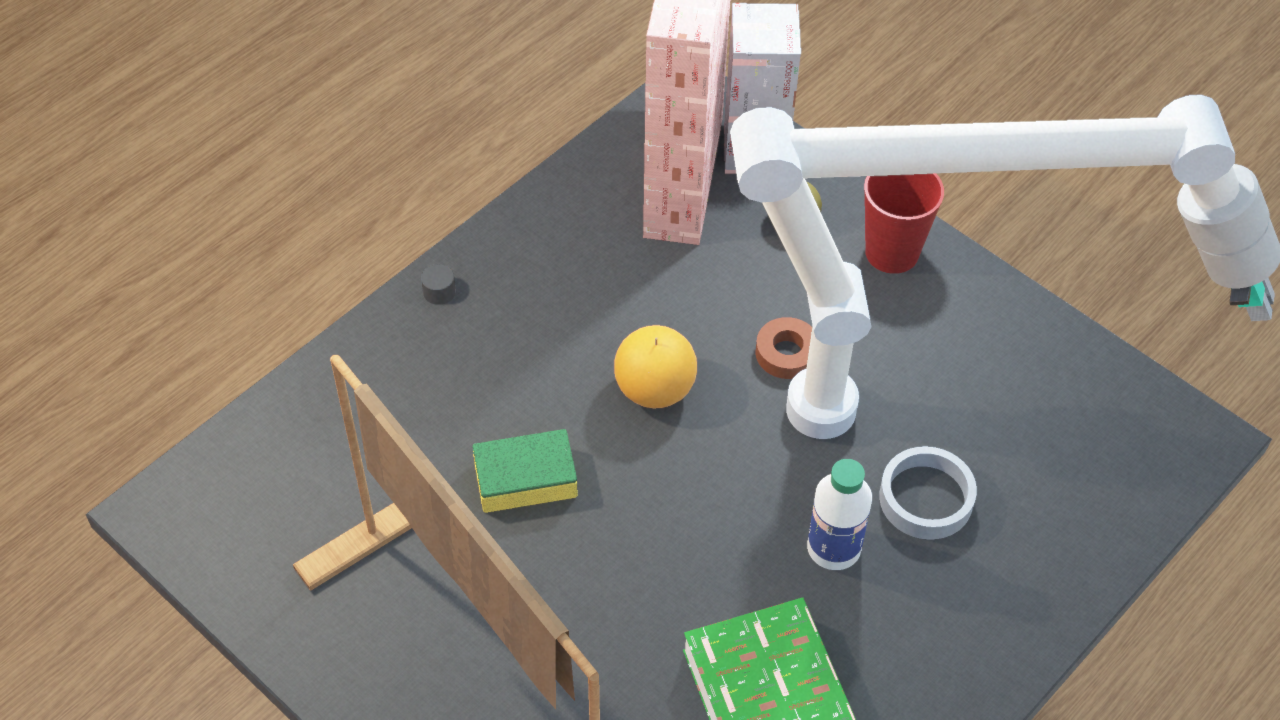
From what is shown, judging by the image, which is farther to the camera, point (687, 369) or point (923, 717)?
point (687, 369)

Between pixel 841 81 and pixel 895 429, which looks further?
pixel 841 81

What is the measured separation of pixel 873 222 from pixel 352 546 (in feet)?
2.06

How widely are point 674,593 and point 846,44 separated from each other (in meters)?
1.58

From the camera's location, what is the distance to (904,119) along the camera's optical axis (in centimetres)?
299.9

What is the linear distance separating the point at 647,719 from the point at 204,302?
1346 millimetres

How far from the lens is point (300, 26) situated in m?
3.11

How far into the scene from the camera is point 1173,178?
2930mm

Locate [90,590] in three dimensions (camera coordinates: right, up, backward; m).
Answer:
(-0.741, -0.311, -2.482)

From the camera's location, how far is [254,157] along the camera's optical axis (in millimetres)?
2938

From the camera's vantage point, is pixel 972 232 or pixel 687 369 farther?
pixel 972 232

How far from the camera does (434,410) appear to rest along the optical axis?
186.7 cm

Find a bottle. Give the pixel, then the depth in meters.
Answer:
(840, 516), 1.687 meters

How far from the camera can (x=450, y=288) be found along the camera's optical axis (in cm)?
193.3

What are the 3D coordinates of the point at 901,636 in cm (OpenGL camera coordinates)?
(24.5, -25.9, -172.3)

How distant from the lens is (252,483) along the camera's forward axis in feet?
5.95

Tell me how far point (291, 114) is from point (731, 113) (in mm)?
1222

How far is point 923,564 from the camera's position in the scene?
5.801ft

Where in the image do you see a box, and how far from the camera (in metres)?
[682, 114], 1.834 metres
